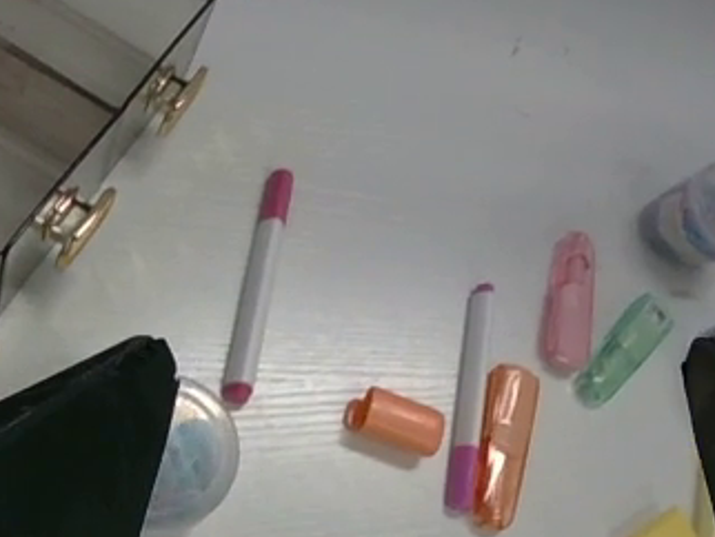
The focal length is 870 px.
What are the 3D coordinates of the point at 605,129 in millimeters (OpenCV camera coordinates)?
(164, -92, 559)

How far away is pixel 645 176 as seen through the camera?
555 mm

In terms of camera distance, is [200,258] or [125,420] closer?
[125,420]

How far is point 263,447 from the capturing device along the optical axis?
390mm

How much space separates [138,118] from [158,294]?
7.8 cm

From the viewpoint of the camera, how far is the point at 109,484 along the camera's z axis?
0.13 meters

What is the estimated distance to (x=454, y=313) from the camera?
1.495ft

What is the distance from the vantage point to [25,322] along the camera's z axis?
1.231ft

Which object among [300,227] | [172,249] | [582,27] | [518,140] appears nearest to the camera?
[172,249]

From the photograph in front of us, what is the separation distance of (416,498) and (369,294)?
0.10 m

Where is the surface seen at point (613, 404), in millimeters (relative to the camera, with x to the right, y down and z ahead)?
(142, 76, 470)

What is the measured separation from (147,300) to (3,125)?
3.99 inches

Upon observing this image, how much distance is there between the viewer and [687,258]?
1.720 ft

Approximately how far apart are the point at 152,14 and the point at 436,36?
0.19 metres

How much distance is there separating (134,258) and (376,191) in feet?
0.43

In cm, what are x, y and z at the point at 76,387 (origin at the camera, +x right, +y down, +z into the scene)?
(-3.7, 1.6, 12.1)

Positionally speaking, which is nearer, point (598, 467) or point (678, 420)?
point (598, 467)

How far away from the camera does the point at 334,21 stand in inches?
19.95

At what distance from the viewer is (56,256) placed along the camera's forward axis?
15.33 inches

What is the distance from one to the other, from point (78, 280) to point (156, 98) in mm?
87

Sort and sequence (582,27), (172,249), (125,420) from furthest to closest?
(582,27)
(172,249)
(125,420)

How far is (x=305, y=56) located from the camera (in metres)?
0.49

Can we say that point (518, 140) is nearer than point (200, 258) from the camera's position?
No
